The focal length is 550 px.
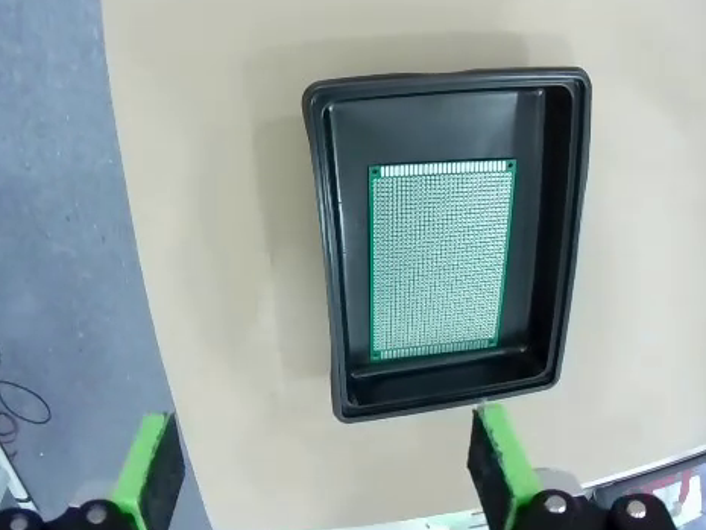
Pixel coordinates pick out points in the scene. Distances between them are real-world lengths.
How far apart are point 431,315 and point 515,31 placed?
0.165 m

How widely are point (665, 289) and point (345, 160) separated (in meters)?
0.245

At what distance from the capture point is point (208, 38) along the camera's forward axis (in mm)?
236

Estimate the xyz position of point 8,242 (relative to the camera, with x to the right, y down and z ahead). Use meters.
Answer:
(-0.817, -0.051, 1.120)

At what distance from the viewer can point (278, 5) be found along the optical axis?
234 millimetres

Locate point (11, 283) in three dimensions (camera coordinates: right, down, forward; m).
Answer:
(-0.842, 0.049, 1.169)

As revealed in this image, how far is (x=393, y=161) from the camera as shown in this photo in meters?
0.272

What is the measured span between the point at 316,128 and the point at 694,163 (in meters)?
0.246

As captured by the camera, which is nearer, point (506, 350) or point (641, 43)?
point (641, 43)

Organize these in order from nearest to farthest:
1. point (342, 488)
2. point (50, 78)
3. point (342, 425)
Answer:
point (342, 425), point (342, 488), point (50, 78)

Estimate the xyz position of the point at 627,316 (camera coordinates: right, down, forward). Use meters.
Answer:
(0.191, 0.036, 0.346)

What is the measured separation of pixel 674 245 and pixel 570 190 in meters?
0.123

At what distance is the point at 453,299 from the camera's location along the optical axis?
12.42 inches

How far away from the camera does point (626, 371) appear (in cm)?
37.0

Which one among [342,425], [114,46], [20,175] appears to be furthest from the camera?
[20,175]

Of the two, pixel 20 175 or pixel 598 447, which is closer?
pixel 598 447

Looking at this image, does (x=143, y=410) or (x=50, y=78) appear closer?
(x=50, y=78)

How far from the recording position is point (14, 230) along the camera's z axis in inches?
43.63

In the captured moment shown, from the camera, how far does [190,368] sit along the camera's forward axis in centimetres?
31.7

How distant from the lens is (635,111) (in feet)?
0.918

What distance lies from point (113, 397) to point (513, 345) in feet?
4.286

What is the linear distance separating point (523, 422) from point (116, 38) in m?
0.357

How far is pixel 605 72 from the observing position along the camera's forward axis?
0.267m
